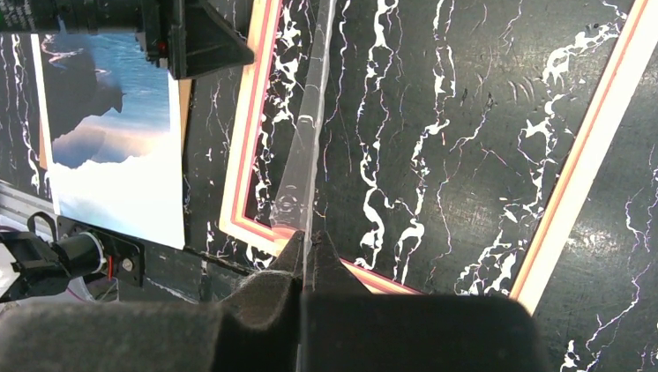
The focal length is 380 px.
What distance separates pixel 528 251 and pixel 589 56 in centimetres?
16.3

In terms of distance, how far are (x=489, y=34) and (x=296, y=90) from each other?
7.47 inches

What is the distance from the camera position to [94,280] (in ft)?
2.00

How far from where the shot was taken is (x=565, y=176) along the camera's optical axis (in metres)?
0.31

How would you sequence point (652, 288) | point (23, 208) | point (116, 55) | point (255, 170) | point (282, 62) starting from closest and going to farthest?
point (652, 288) < point (282, 62) < point (255, 170) < point (116, 55) < point (23, 208)

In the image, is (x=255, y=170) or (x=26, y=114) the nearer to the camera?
(x=255, y=170)

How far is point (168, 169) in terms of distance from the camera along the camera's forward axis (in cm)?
49.8

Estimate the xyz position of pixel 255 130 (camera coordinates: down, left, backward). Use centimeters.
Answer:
(-6.3, 8.3, -43.0)

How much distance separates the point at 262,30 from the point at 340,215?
0.21 metres

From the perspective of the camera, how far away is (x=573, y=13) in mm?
291

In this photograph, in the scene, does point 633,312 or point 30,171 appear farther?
point 30,171

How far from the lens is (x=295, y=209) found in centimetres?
42.9

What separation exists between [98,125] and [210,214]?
0.22m

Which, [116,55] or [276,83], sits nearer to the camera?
[276,83]

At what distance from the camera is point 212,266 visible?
1.644ft

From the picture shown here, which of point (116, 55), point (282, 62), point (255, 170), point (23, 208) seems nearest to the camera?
point (282, 62)

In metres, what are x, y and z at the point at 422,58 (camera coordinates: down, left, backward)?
(-0.114, -0.084, -0.343)

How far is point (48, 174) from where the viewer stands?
621 millimetres

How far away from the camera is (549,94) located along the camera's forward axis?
30.6 centimetres

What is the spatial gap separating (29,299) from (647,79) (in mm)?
694

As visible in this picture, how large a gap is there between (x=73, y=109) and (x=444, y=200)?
54.2 centimetres

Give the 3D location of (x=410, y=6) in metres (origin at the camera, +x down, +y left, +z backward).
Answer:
(-0.159, -0.072, -0.341)

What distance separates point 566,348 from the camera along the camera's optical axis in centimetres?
33.0
